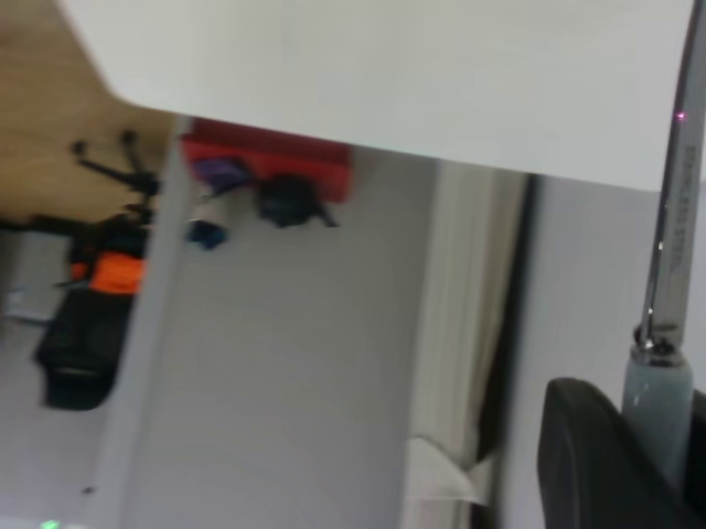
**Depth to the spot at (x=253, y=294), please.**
I'd estimate 160.4 cm.

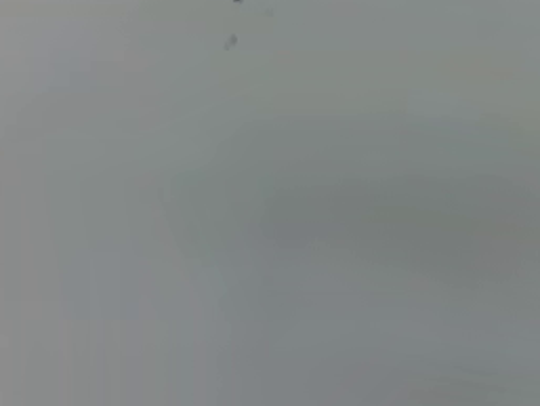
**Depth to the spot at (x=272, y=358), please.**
I'd estimate 49.3 cm.

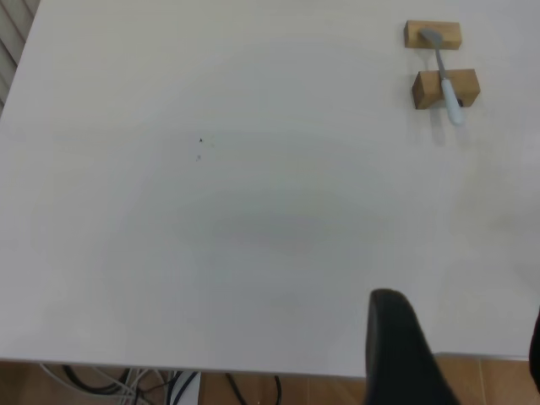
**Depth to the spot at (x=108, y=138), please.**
I'd estimate 56.1 cm.

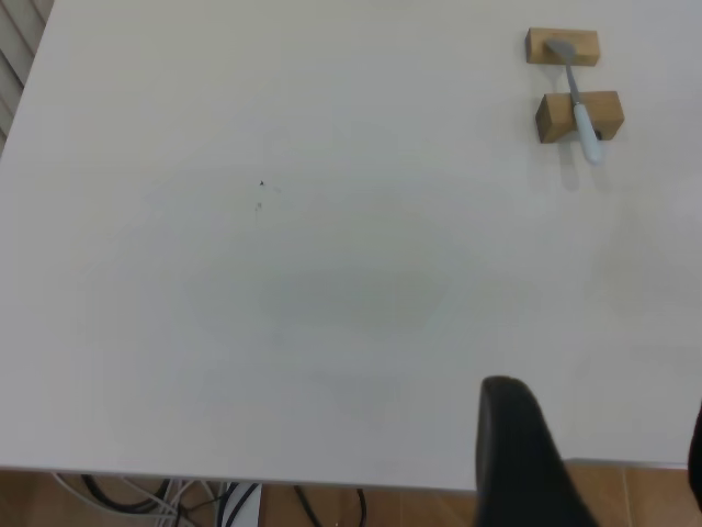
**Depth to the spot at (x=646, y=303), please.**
I'd estimate 51.4 cm.

